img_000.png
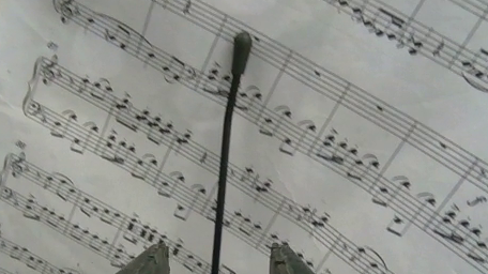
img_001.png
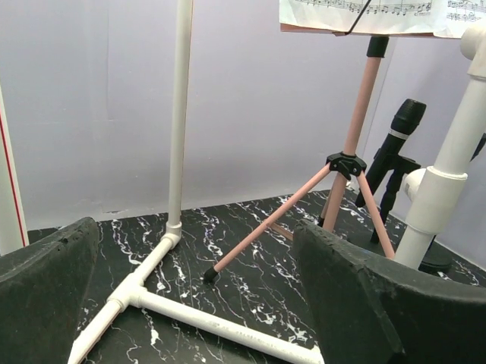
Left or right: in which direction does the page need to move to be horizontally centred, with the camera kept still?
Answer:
left
